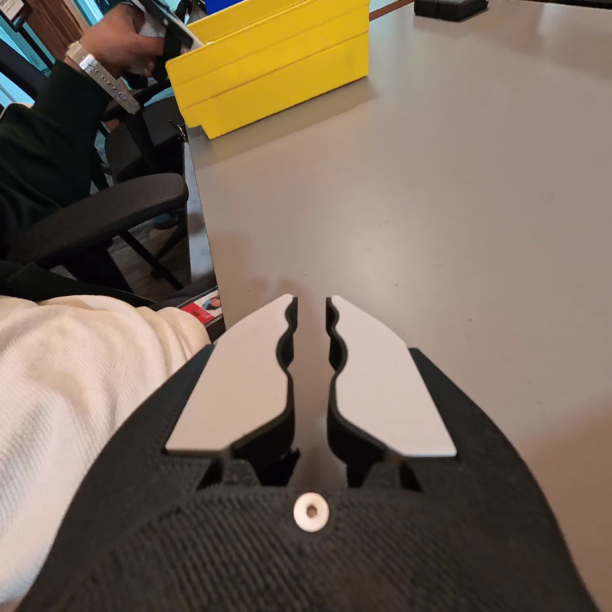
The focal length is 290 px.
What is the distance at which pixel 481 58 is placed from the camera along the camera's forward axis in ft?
1.273

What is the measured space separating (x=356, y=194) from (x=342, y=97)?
240mm

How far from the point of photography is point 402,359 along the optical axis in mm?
90

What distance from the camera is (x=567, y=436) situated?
0.137 m

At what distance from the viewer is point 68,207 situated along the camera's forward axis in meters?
0.360

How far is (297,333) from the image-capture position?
8.45 inches

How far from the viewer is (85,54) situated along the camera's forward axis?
16.03 inches

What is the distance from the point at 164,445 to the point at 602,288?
0.246 meters

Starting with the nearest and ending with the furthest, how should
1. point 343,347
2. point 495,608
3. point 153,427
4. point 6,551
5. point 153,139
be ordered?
point 495,608
point 153,427
point 343,347
point 6,551
point 153,139

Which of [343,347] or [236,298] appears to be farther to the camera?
[236,298]

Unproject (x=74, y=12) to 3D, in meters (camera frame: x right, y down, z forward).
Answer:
(-0.973, -1.233, 1.272)

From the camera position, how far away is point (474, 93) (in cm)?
34.2

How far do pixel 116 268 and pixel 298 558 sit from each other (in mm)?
474

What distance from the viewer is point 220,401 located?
0.075 m

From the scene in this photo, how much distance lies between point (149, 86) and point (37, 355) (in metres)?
0.819

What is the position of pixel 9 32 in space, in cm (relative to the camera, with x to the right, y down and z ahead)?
(-365.2, -337.4, 373.9)

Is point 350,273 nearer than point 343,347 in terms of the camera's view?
No

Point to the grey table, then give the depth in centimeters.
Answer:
(452, 195), 25.6 centimeters
